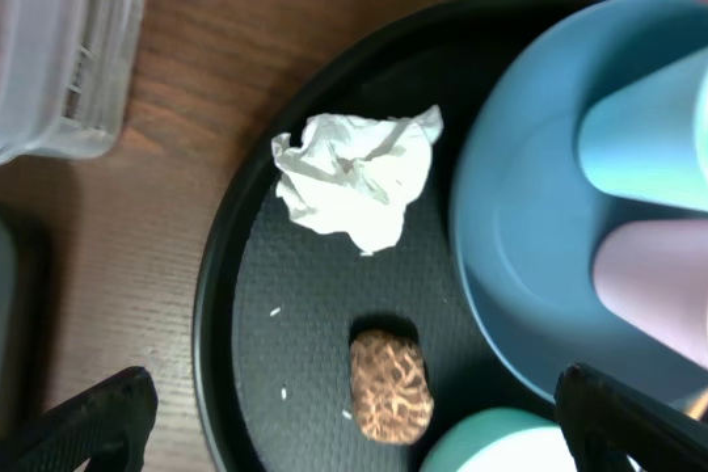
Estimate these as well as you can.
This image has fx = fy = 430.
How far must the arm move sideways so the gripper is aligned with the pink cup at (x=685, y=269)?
145 mm right

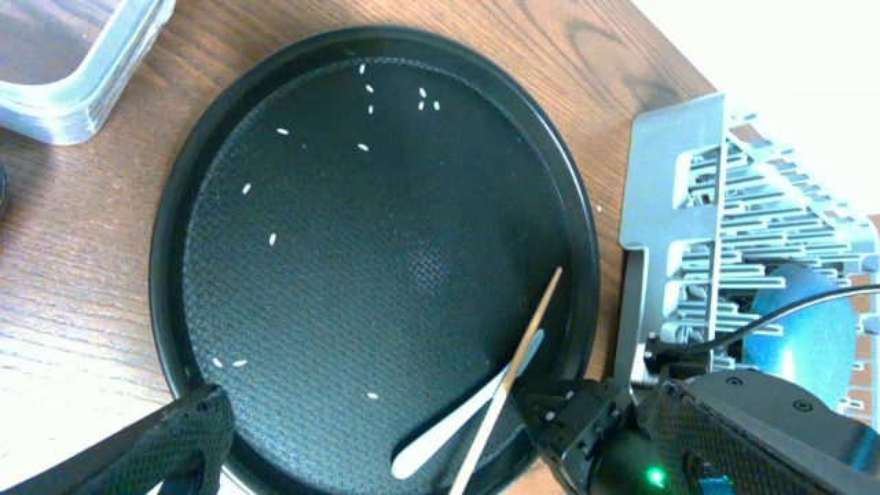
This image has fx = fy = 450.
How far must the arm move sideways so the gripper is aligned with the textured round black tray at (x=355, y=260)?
61 mm left

